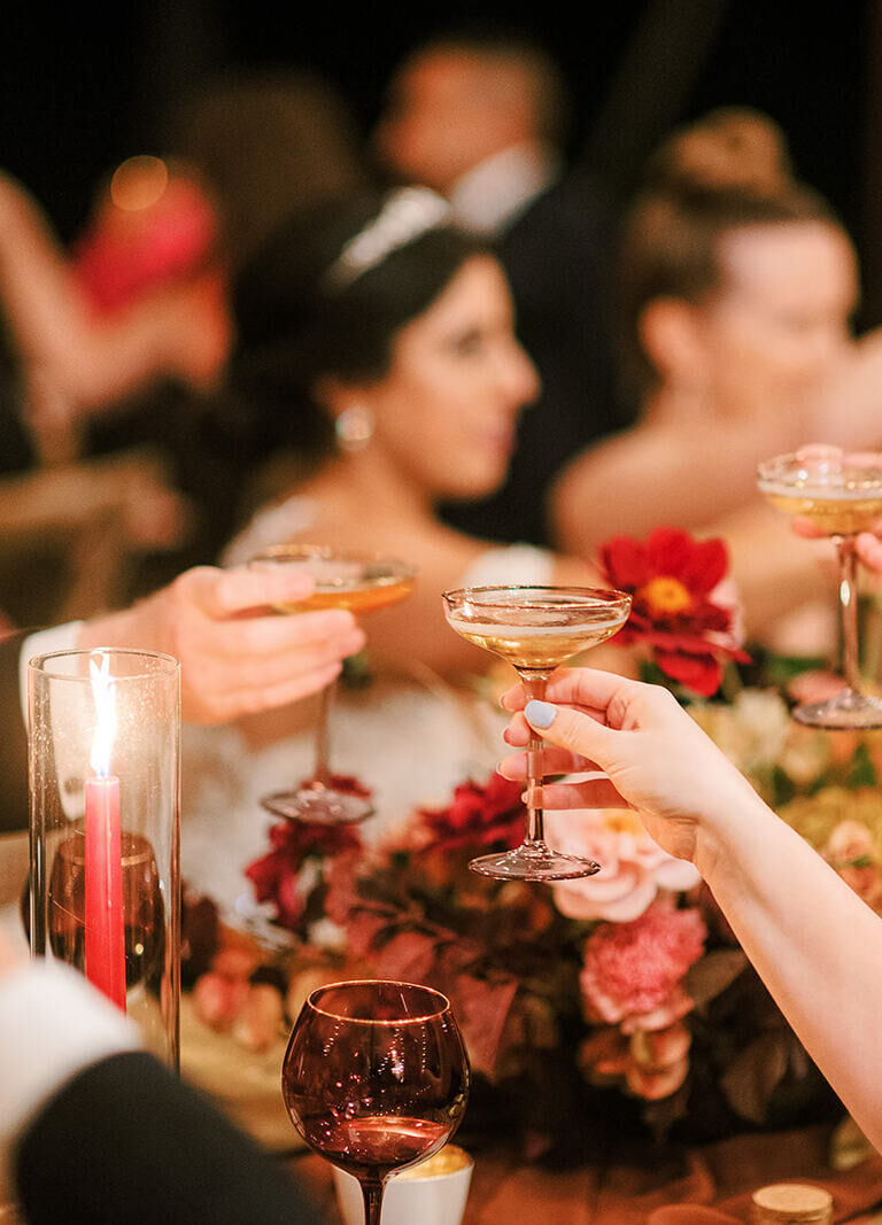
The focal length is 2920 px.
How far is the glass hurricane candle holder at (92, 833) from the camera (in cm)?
145.6
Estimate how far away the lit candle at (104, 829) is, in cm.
143.5
